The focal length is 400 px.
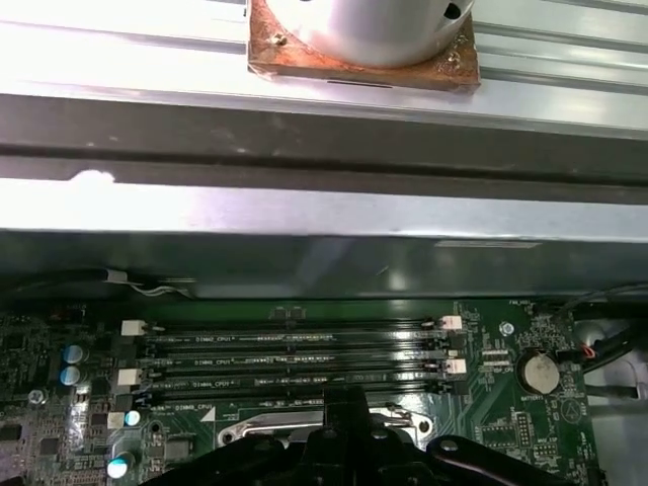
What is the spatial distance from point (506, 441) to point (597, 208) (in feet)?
0.594

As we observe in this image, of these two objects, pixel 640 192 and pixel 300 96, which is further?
pixel 300 96

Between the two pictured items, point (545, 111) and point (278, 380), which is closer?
point (278, 380)

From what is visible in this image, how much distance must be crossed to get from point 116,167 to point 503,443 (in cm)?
22.2

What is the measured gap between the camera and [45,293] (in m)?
0.169

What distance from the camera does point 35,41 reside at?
237 mm

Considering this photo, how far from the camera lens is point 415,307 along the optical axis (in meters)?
0.210

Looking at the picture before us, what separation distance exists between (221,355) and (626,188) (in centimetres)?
16.9

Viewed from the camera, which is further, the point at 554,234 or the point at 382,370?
the point at 382,370

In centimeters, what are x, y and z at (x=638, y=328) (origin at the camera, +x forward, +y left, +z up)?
(24.0, -19.2, -4.9)

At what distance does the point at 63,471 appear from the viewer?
0.553 ft

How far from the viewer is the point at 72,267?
131 mm

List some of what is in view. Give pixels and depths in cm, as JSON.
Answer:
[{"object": "lever", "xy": [406, 415], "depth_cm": 19.5}, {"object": "case wall", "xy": [303, 208], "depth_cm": 5.7}]

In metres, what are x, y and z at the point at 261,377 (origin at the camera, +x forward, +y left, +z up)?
(0.190, 0.029, -0.062)

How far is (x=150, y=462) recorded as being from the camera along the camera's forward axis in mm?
174

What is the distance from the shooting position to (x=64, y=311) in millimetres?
184

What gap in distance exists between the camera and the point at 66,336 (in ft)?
0.596

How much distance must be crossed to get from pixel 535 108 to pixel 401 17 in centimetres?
12.6
